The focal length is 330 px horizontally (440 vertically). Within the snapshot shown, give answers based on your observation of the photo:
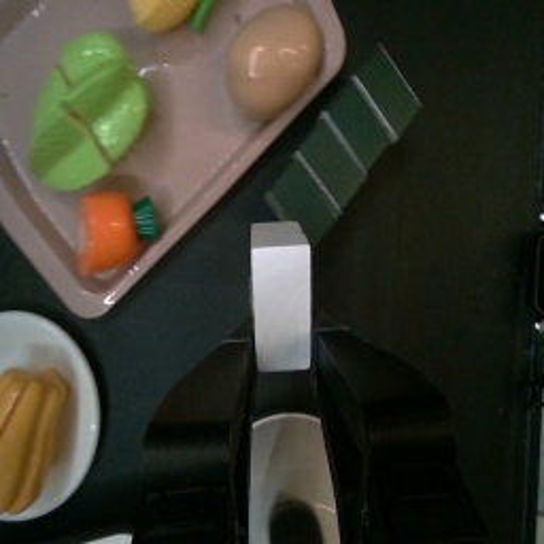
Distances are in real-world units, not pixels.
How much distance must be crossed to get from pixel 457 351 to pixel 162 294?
0.248 meters

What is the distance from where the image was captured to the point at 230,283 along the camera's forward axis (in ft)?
0.879

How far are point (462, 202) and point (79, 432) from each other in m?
0.336

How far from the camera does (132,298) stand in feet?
0.859

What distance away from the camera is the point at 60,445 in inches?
10.11

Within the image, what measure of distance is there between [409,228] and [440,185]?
0.037 metres

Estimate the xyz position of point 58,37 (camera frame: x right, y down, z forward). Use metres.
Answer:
(-0.157, -0.130, 0.241)

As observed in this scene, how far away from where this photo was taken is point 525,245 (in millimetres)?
283

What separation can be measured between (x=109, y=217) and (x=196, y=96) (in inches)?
3.73

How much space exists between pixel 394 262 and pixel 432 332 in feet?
0.183

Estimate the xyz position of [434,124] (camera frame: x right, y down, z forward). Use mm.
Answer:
(133, -93, 272)

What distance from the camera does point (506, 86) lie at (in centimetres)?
27.3

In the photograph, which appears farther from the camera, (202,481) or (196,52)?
(196,52)

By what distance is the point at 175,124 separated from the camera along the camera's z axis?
255 mm

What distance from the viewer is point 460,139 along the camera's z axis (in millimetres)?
272

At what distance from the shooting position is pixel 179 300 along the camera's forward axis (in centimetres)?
26.5

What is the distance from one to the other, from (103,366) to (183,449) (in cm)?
22.6

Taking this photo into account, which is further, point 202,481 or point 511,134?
point 511,134

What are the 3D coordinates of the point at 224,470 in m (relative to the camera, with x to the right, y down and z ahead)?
(-0.010, 0.031, 0.070)

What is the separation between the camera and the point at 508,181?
0.905ft
